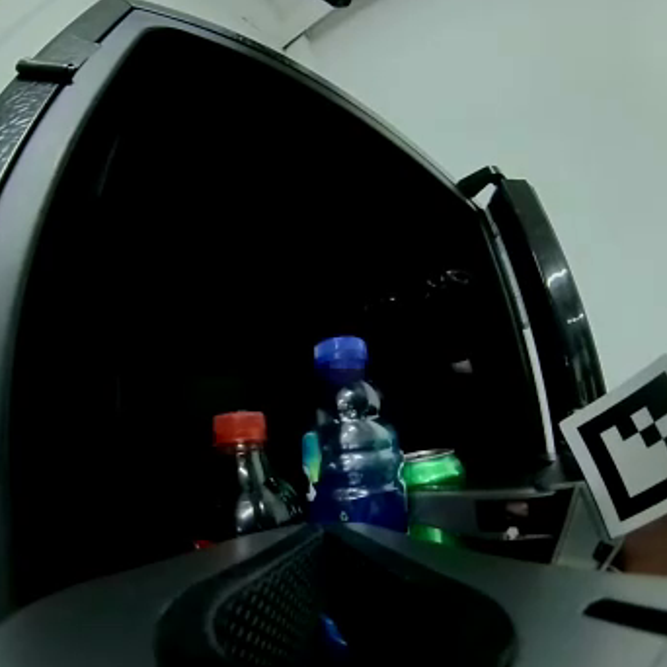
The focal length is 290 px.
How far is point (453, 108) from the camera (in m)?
0.662
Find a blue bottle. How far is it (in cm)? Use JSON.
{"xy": [359, 488], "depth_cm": 16.8}
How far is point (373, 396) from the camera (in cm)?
19.2
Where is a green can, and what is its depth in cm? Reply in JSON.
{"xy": [424, 470], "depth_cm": 20.1}
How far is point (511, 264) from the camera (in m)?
0.246
